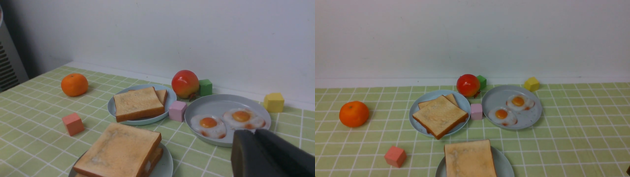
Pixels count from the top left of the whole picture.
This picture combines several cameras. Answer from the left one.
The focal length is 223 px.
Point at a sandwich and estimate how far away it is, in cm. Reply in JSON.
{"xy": [118, 150], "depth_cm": 39.9}
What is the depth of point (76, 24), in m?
0.856
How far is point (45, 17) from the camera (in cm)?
92.8
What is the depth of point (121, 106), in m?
0.550
